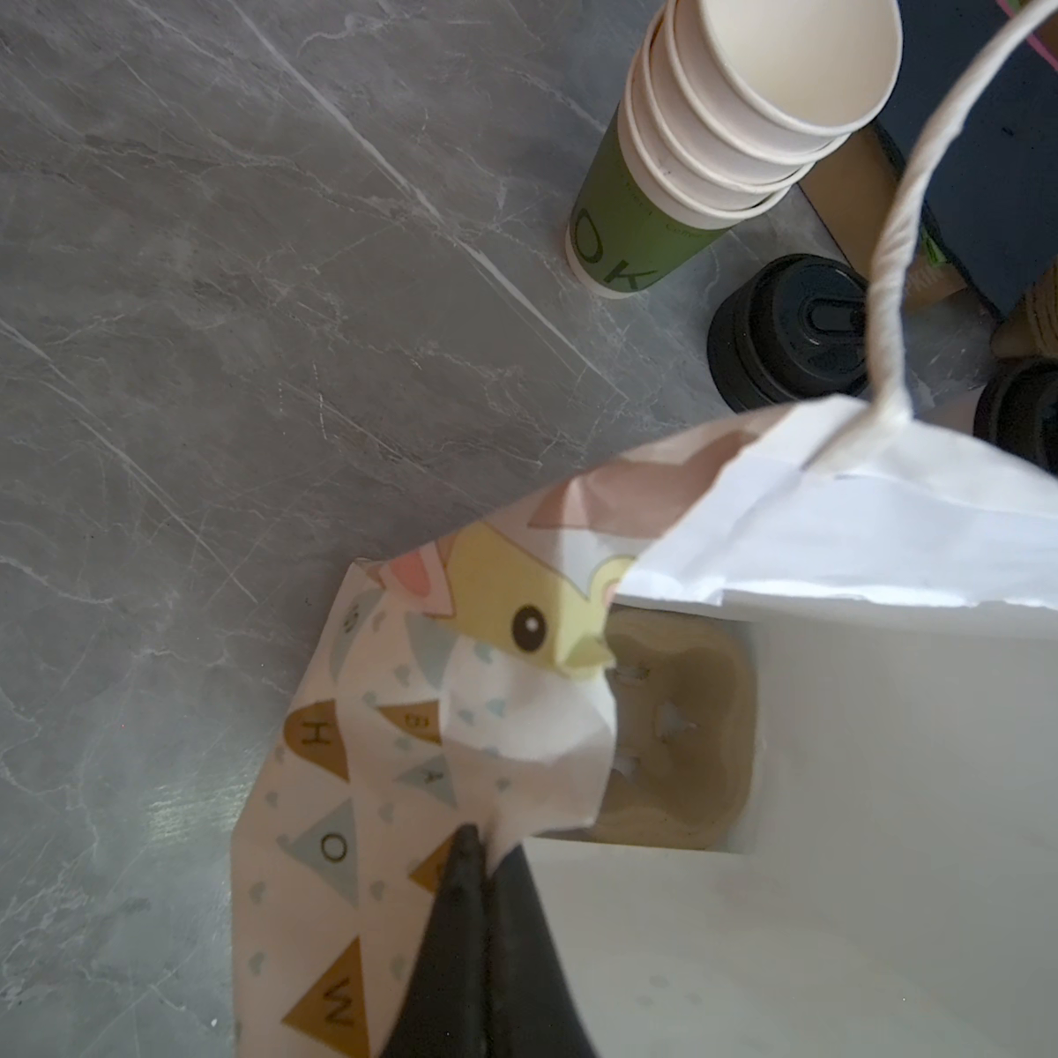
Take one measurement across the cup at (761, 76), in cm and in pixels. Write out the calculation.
Actual size ≈ 8.0 cm
Endpoints: (686, 76), (896, 76)
Size in pixels = 896 − 686 = 210 px
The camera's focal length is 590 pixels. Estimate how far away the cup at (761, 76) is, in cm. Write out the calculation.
Depth = focal length × actual size ÷ size in pixels = 590 × 8.0 ÷ 210 = 22.5 cm
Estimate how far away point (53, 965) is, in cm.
26.9
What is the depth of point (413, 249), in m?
0.34
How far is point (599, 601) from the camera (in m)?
0.09
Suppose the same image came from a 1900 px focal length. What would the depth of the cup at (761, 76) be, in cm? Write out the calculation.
Depth = focal length × actual size ÷ size in pixels = 1900 × 8.0 ÷ 210 = 72.4 cm
